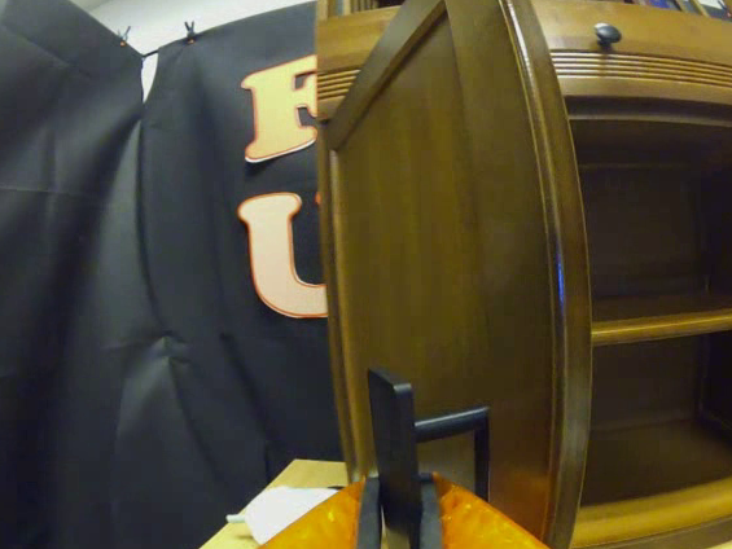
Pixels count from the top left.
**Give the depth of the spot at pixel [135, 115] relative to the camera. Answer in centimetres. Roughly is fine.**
97 centimetres

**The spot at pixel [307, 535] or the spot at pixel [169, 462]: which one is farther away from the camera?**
The spot at pixel [169, 462]

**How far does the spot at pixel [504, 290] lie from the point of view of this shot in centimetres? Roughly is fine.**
14 centimetres

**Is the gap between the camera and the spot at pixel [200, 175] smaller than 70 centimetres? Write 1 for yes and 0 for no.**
0

